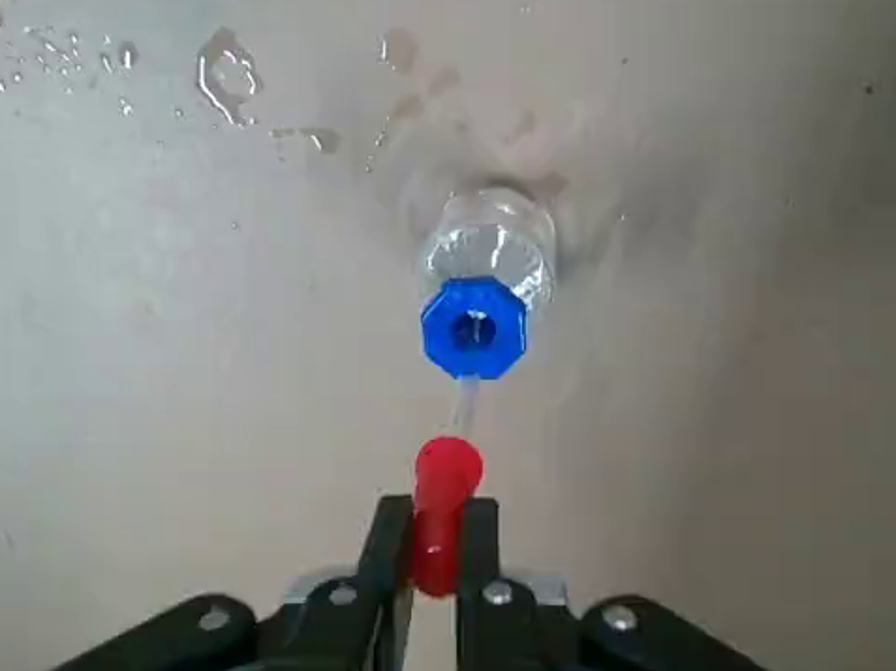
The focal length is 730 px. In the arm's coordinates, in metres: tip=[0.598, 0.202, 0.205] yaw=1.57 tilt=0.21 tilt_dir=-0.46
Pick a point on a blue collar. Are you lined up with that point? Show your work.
Blue collar: pixel (472, 327)
Spot straight below the gripper: (482, 358)
Gap right in the image ~ -0.004 m
Gap up in the image ~ 0.008 m
Image right, in the arm's axes = (cos(yaw), sin(yaw)) = (cos(1.57), sin(1.57)) = (0.001, 1.000)
Image up, in the arm's axes = (-sin(yaw), cos(yaw)) = (-1.000, 0.001)
Move = gap right * image right + gap up * image up = -0.004 * (0.001, 1.000) + 0.008 * (-1.000, 0.001) = (-0.008, -0.004) m
Target = tip + move = (0.598, 0.202) + (-0.008, -0.004) = (0.590, 0.198) m
Distance to move = sqrt((-0.008)**2 + (-0.004)**2) = 0.009 m
Lined up (within 0.02 m)? 0.009 < 0.02, so yes
